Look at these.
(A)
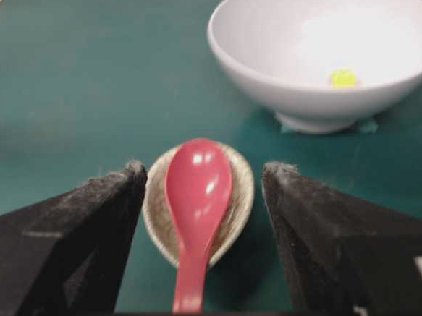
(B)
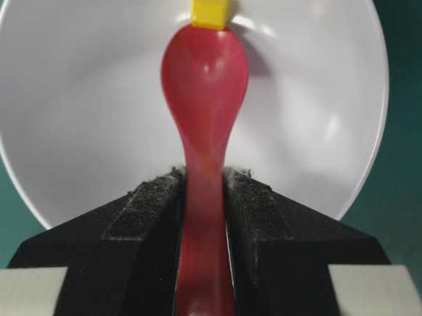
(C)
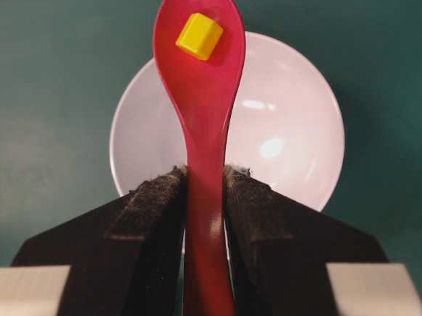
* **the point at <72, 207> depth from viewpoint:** 15 inches
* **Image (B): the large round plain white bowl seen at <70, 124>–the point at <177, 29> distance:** 3 inches
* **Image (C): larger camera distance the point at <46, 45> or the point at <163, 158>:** The point at <46, 45>
